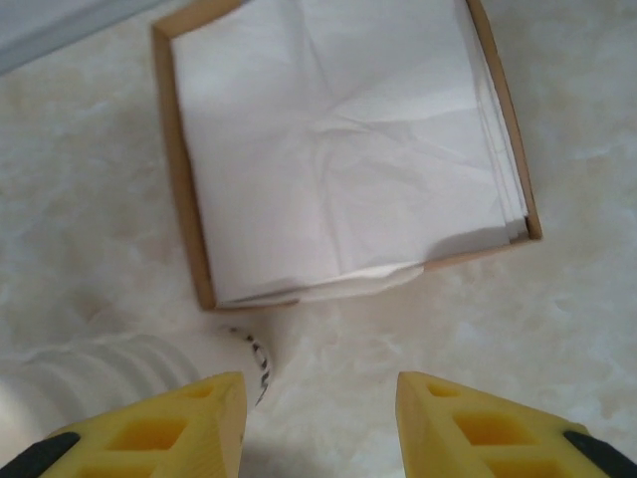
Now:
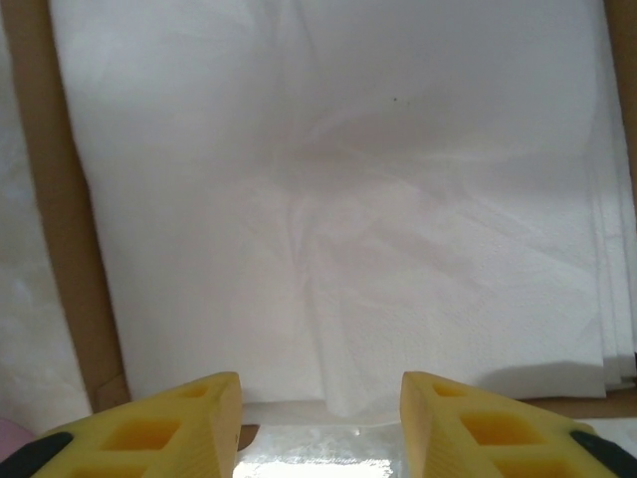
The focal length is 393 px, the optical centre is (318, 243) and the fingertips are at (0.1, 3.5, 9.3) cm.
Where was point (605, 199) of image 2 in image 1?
[492, 130]
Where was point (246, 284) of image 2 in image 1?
[289, 207]
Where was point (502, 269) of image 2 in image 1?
[439, 177]
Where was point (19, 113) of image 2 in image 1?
[161, 121]
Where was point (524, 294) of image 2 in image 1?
[454, 190]
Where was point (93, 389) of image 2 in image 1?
[197, 282]
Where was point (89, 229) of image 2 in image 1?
[192, 191]
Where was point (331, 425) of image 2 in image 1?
[345, 293]
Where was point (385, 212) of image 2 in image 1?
[368, 152]
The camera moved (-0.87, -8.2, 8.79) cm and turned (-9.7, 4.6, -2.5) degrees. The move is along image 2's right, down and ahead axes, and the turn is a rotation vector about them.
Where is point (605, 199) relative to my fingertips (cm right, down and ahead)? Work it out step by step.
Match in image 1: (492, 130)
Lens distortion: small
Without the rotation = (492, 130) rotated by (9.7, -4.6, 2.5) degrees = (471, 66)
Disparity in x = 471 - 605 = -134 px
Pixels from centre = 471 - 318 = 153 px
Depth = (focal length * move right - pixels from centre * move ahead) / disparity = (393 * (-0.87) - 153 * 8.79) / (-134) = (-341.91 - 1344.87) / (-134) = -1686.78 / (-134) = 12.6 cm
Right of the camera: about 9.4 cm
Down from the camera: about -1.4 cm
Offset = (right, down, depth) - fingertips = (9.4, -1.4, 12.6) - (0.1, 3.5, 9.3) = (9.3, -4.9, 3.3) cm
Is that point where the fingertips would close? no
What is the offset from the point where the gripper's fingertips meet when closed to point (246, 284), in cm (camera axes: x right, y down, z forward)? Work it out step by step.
Match in image 1: (289, 207)
Lens distortion: small
Without the rotation = (289, 207) rotated by (9.7, -4.6, 2.5) degrees = (259, 135)
Disparity in y = 135 - 284 = -149 px
Pixels from centre = 135 - 243 = -108 px
Depth = (focal length * move down - pixels from centre * move ahead) / disparity = (393 * (-8.2) - (-108) * 8.79) / (-149) = (-3222.6 - (-949.32)) / (-149) = -2273.28 / (-149) = 15.3 cm
Right of the camera = (x - centre x) * depth / focal length = (246 - 318) * 15.3 / 393 = -2.8 cm
Down from the camera = (y - centre y) * depth / focal length = (284 - 243) * 15.3 / 393 = 1.6 cm
Offset = (right, down, depth) - fingertips = (-2.8, 1.6, 15.3) - (0.1, 3.5, 9.3) = (-2.9, -1.9, 6.0) cm
Is that point where the fingertips would close? no
